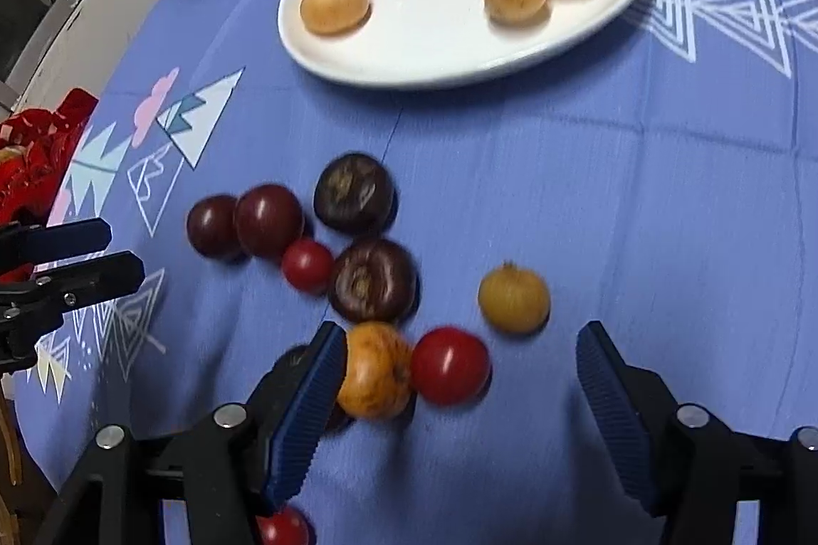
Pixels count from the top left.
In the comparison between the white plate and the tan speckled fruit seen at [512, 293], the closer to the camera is the tan speckled fruit.
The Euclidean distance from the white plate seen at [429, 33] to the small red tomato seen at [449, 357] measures 18.8 cm.
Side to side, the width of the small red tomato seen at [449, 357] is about 3.0 cm.
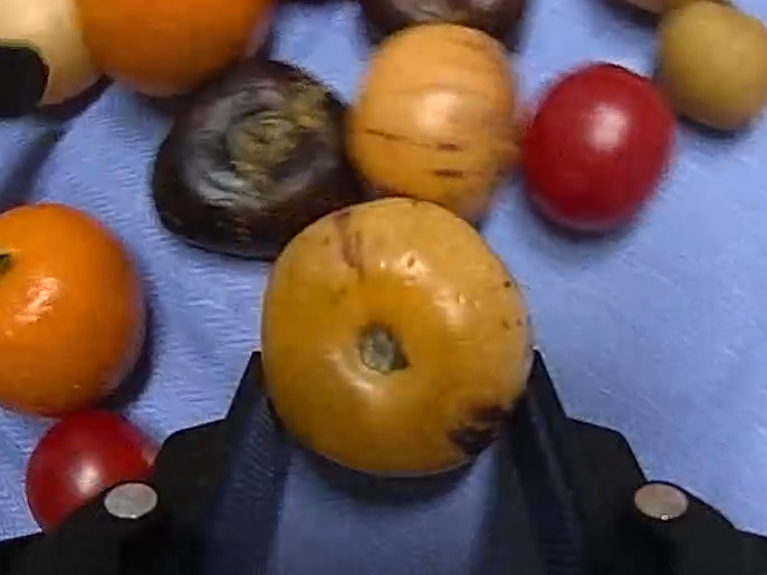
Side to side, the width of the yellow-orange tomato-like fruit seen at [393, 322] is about 4.1 cm.
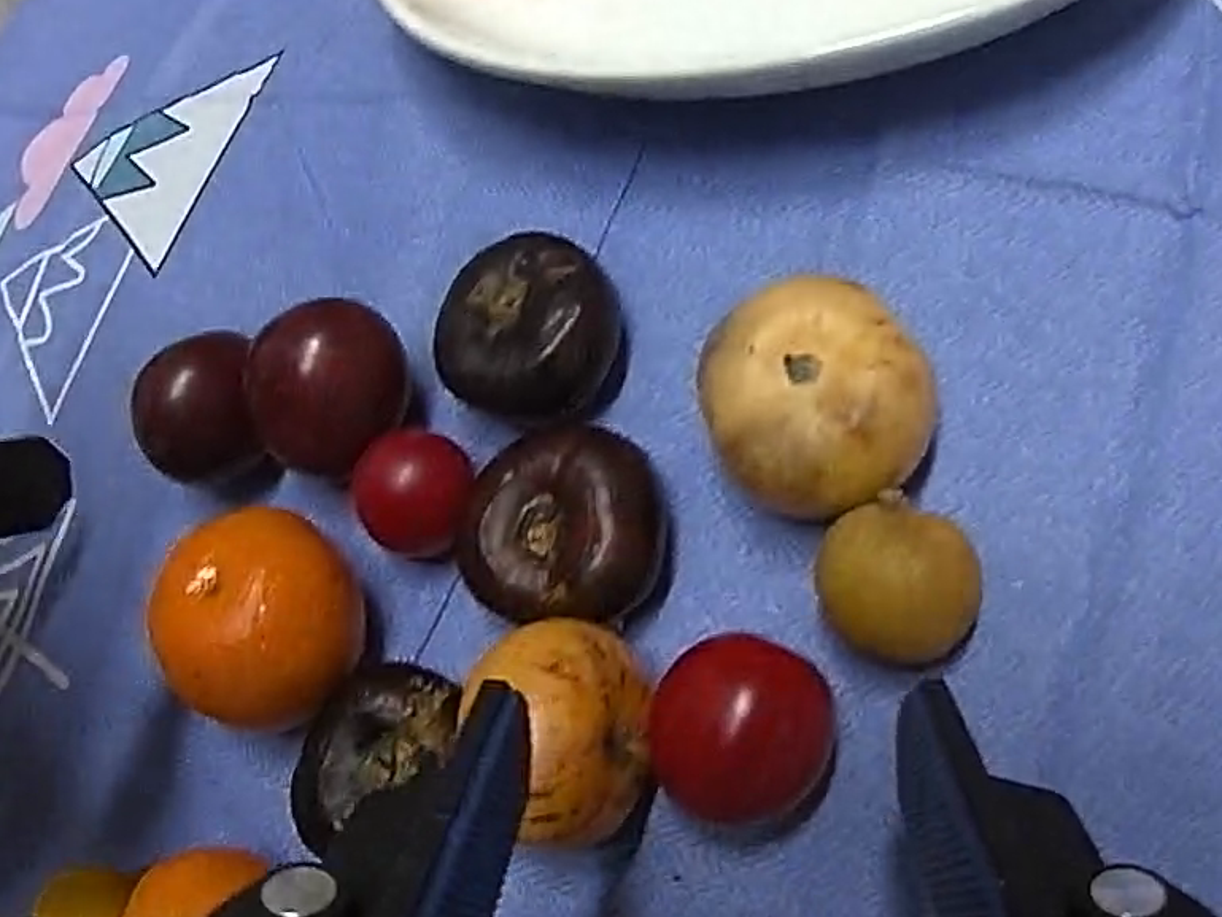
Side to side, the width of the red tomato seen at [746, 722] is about 3.0 cm.
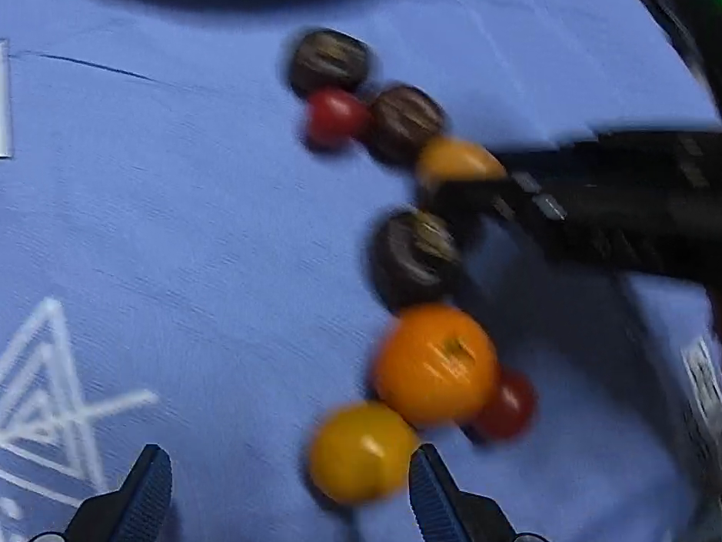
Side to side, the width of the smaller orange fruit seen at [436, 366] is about 4.4 cm.
